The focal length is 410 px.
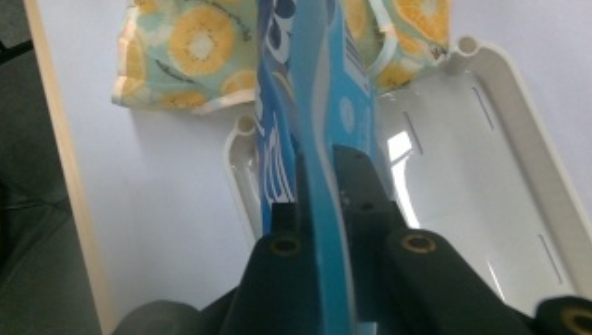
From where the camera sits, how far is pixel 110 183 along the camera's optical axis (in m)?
0.330

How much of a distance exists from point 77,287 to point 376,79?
1.255 feet

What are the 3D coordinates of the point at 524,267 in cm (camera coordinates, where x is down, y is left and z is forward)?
(7.0, -16.0, 28.5)

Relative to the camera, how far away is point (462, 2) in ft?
1.044

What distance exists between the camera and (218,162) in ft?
1.047

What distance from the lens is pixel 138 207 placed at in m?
0.323

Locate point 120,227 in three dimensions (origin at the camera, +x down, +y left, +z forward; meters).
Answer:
(0.048, 0.141, 0.323)

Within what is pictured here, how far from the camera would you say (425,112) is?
307 millimetres

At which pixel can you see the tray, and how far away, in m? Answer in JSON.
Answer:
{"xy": [475, 185], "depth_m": 0.296}

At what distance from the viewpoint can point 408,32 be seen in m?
0.234

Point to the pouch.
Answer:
(309, 101)

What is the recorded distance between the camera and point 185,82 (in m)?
0.266

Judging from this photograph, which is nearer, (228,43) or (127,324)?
(127,324)

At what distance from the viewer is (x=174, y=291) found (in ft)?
1.020

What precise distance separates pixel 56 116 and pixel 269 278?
1.177ft

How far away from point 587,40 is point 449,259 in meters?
0.324

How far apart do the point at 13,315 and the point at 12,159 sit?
0.174m

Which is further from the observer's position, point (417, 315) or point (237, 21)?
point (237, 21)

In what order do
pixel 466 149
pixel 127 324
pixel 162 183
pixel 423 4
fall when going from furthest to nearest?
pixel 162 183, pixel 466 149, pixel 423 4, pixel 127 324
